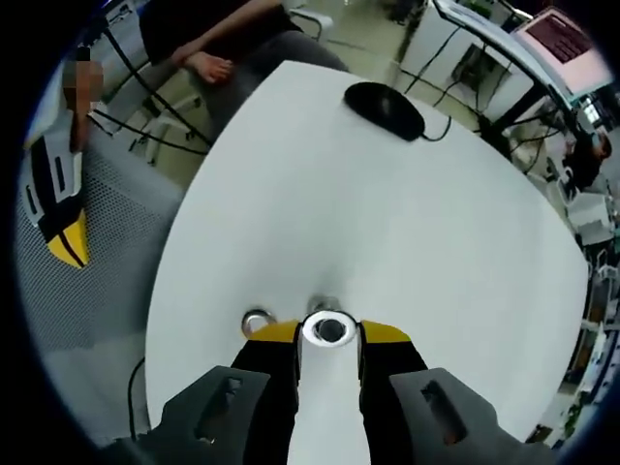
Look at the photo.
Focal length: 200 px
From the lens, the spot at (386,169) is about 22.1 cm away.
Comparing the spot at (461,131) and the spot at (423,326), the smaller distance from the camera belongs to the spot at (423,326).
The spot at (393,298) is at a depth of 19.5 cm.
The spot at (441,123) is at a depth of 24.7 cm.
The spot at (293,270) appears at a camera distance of 19.3 cm.
